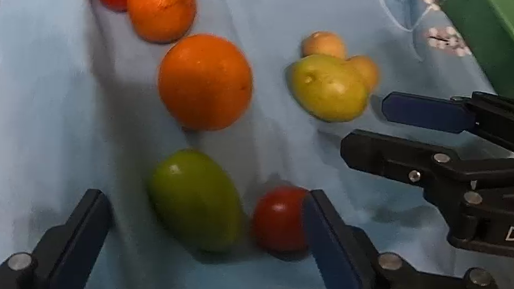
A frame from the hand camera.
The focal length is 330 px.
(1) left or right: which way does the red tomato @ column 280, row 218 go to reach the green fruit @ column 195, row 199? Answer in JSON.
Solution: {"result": "left"}
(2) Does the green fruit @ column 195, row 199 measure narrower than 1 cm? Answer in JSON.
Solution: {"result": false}
